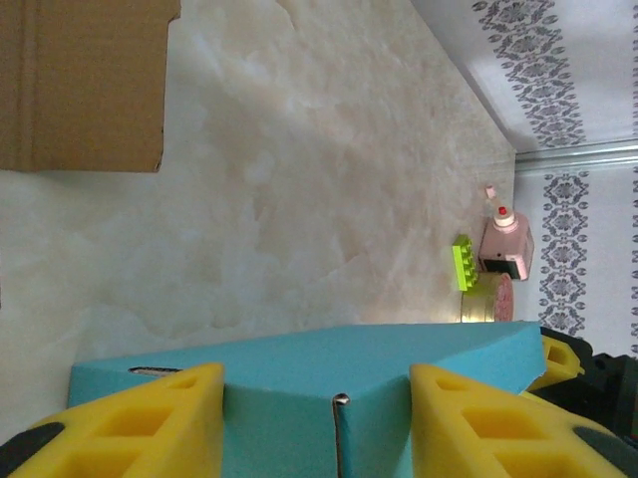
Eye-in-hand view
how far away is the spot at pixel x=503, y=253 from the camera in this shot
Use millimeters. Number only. 524
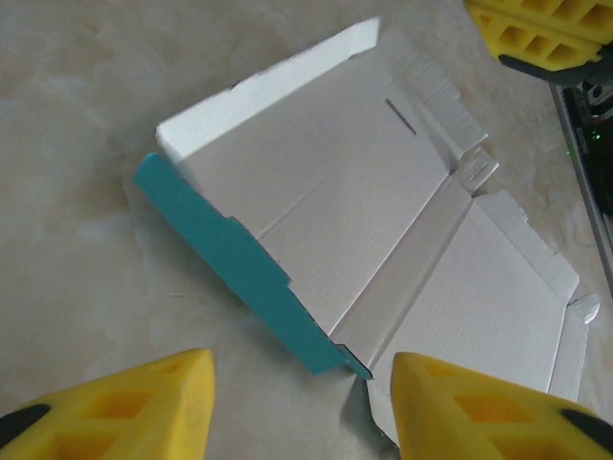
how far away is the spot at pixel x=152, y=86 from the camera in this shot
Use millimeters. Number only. 225
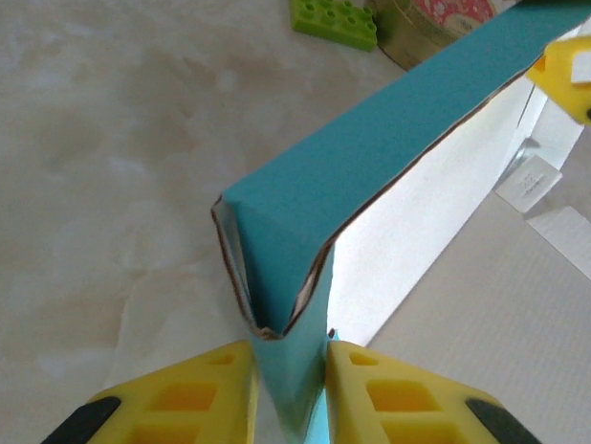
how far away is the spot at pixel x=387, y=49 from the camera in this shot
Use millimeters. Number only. 280
